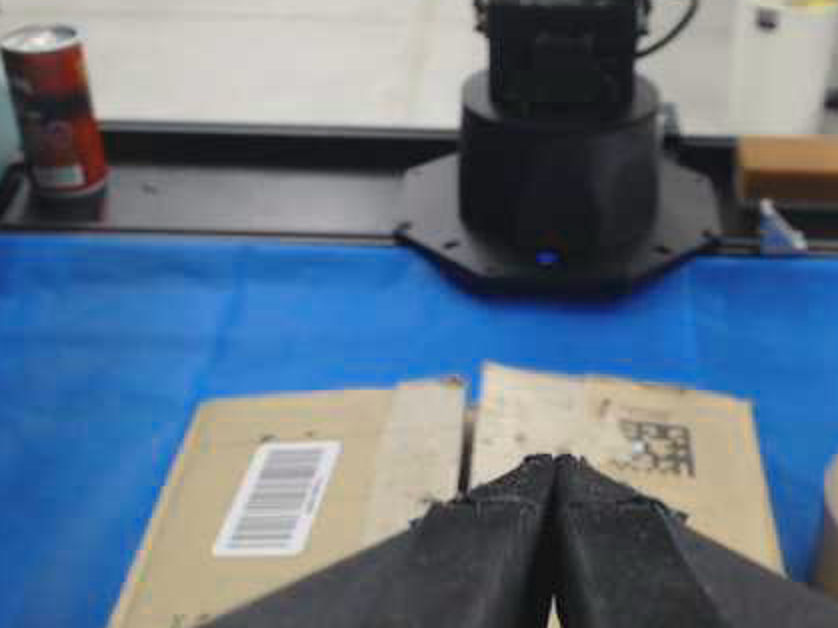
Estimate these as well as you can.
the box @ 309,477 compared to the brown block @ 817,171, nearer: The box
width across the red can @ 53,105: 49 millimeters
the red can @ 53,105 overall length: 120 millimeters
